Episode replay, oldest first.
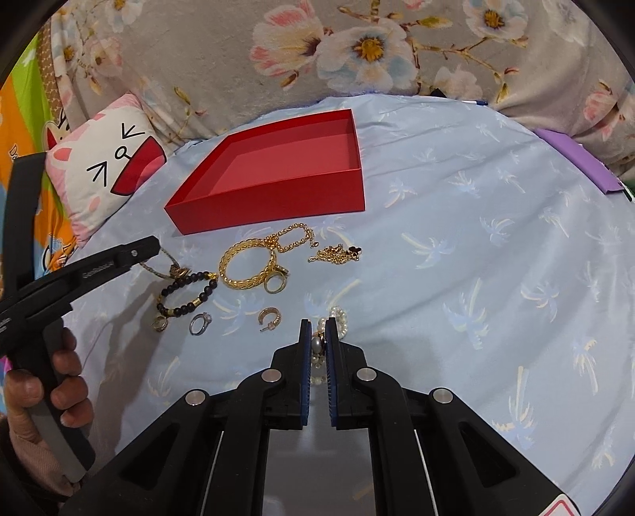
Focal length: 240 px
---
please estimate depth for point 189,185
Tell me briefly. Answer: That's 303 mm.
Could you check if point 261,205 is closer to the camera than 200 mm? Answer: No
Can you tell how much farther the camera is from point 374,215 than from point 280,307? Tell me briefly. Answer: Estimated 51 mm.
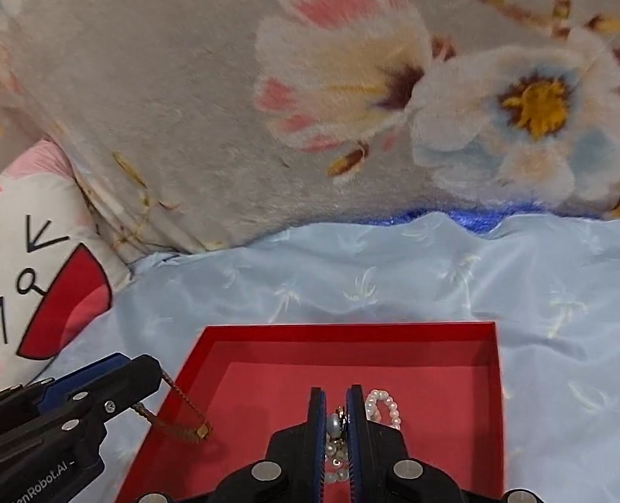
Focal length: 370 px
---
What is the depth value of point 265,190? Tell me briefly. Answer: 431 mm from the camera.
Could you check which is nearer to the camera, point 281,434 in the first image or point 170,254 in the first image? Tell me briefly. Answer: The closer one is point 281,434 in the first image.
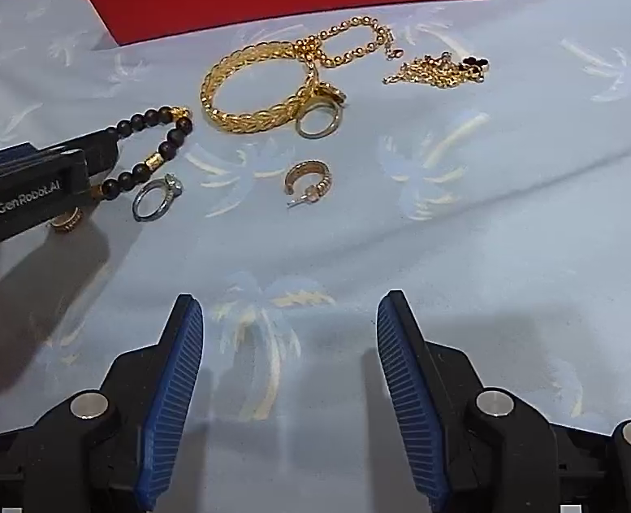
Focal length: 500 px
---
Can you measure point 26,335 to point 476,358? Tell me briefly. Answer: roughly 174 mm
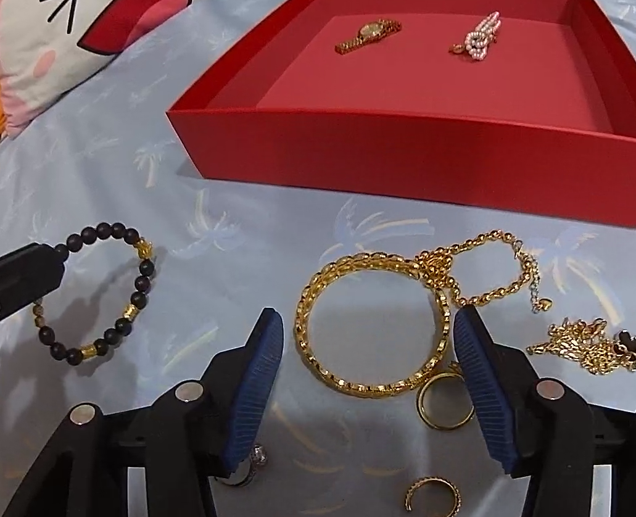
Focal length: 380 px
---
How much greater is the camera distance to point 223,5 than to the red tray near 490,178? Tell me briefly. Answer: Around 248 mm deeper.
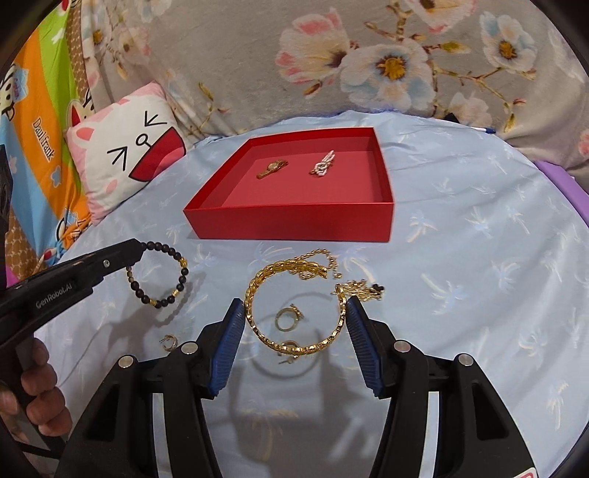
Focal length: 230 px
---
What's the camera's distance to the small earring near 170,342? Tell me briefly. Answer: I'd say 184 mm.
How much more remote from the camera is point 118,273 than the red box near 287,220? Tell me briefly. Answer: Estimated 41 mm.
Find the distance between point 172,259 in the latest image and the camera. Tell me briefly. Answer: Somewhere near 270 mm.
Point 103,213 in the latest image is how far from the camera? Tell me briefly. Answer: Roughly 446 mm from the viewpoint.
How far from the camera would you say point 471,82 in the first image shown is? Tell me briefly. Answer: 364 mm.
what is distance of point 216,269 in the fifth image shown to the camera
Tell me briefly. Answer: 243 mm from the camera.
